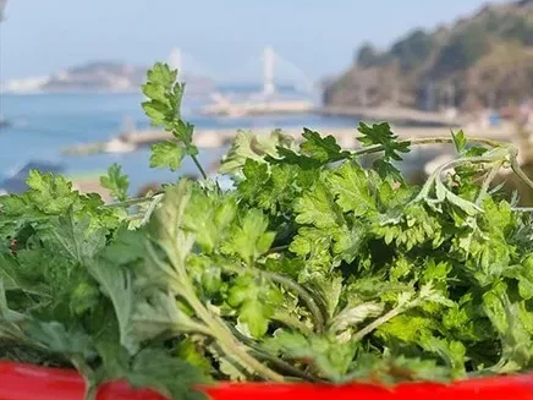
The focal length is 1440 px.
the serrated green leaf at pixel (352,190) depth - 670 millimetres
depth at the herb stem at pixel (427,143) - 735 millimetres
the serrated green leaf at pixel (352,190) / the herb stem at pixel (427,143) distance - 81 millimetres
